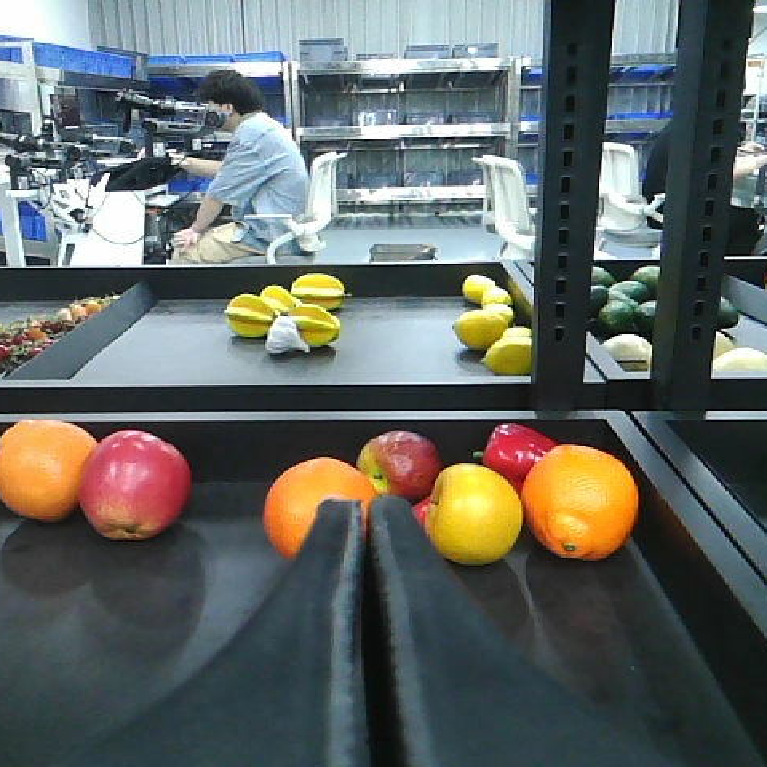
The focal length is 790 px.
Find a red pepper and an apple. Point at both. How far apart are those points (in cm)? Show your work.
Red pepper: at (516, 446), depth ≈ 74.4 cm
Apple: at (136, 478), depth ≈ 67.8 cm
Difference in the image plane ≈ 33.9 cm
Depth difference = 74.4 - 67.8 = 6.6 cm
Total distance = √(difference in the image plane² + depth difference²) = √(33.9² + 6.6²) = 34.5 cm
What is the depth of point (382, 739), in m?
0.09
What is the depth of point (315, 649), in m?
0.08
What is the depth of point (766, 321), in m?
1.34
